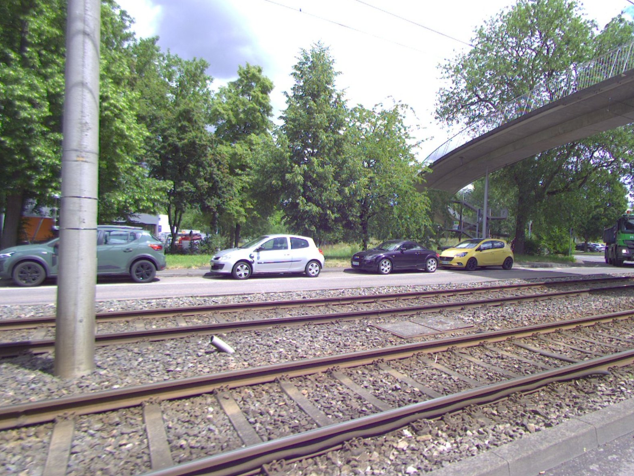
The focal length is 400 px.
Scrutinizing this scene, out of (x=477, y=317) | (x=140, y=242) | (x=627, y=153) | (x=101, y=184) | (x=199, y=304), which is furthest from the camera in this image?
(x=627, y=153)

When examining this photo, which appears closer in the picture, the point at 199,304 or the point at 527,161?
the point at 199,304

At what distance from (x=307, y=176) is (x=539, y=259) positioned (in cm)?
1681

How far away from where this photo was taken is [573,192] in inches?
1009

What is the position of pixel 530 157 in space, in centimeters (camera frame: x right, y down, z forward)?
(1521, -552, 2735)

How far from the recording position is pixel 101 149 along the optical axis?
15.5m

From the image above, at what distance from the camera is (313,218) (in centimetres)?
1854

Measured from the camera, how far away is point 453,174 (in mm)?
28175

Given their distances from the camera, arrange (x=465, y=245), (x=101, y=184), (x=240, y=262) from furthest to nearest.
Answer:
(x=465, y=245)
(x=101, y=184)
(x=240, y=262)

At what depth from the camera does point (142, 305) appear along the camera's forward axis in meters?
7.67

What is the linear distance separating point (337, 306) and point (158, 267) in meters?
6.16

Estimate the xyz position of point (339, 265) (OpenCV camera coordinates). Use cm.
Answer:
(99, 114, 1711)

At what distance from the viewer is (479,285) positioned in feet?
36.4

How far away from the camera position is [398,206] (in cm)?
2087

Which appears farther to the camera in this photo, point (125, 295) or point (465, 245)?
point (465, 245)

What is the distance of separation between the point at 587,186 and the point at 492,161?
10045 mm

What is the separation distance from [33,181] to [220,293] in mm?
8093

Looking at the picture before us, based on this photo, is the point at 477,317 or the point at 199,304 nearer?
the point at 477,317

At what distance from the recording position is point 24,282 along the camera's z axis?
10.6m

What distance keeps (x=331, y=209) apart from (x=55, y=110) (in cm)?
1431

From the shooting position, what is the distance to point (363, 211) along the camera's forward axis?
20966 mm

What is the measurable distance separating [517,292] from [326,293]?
476 cm

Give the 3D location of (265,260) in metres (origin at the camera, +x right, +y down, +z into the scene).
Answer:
(-1.72, 0.74, 13.48)
